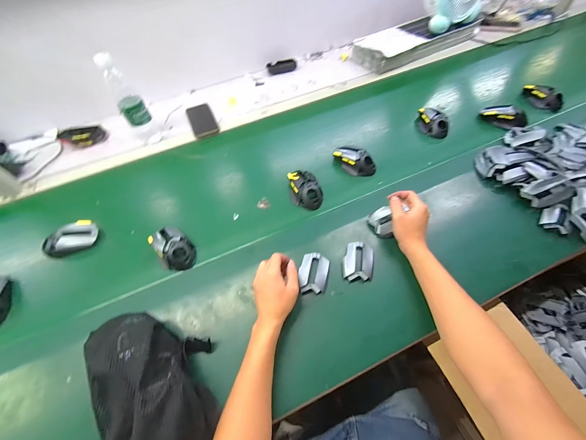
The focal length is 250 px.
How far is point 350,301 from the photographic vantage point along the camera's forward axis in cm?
47.4

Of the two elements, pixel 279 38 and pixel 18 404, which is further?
pixel 279 38

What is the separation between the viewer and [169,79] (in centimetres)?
99.1

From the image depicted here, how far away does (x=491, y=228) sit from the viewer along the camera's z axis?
0.529 meters

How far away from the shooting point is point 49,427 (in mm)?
390

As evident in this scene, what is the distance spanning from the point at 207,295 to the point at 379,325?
32.4cm

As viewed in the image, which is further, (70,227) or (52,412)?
(70,227)

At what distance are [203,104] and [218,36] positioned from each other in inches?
16.30

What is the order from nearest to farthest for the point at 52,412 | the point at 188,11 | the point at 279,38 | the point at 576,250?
the point at 52,412 → the point at 576,250 → the point at 188,11 → the point at 279,38

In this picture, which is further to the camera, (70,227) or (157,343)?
(70,227)

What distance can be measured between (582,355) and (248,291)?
2.186 feet

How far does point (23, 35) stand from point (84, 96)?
0.199m

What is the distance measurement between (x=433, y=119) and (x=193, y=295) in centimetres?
73.1

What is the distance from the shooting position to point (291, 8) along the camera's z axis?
0.986 metres

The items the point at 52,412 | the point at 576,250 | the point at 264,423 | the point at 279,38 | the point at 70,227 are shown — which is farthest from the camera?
the point at 279,38

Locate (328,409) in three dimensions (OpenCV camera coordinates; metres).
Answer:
(0.069, 0.373, 0.498)

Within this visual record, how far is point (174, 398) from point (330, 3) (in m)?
1.268

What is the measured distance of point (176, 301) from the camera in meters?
0.483

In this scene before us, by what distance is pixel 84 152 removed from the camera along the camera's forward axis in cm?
73.6

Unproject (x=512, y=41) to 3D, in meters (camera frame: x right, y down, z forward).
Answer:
(0.767, -0.625, 0.885)

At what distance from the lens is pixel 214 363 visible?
1.416 ft

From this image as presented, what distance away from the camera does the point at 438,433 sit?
18.26 inches

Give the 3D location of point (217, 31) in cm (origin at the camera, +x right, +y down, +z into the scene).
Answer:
(-30.0, -74.6, 100.3)
